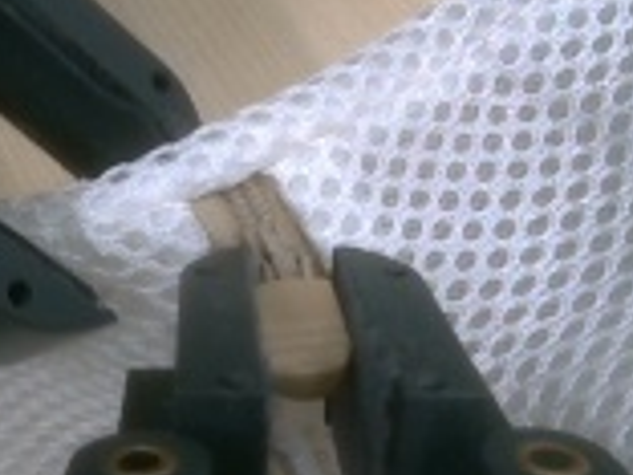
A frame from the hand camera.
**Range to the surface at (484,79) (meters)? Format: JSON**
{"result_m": 0.11}

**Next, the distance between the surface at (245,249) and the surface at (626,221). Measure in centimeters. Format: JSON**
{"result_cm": 6}

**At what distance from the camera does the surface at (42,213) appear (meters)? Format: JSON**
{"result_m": 0.11}

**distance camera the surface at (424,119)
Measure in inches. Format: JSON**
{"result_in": 4}

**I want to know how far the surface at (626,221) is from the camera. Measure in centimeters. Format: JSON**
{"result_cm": 13}

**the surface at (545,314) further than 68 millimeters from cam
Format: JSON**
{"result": true}

